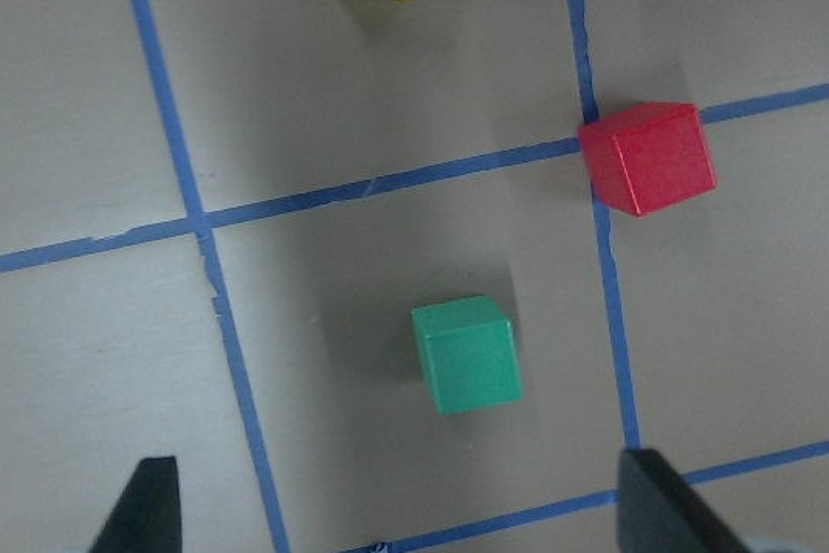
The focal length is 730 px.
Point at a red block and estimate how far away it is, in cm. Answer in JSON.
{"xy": [648, 160], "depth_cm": 38.6}
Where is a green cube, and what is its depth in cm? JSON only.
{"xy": [465, 343], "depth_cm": 39.9}
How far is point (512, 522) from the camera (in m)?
0.493
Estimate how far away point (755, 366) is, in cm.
47.8
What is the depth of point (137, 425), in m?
0.456
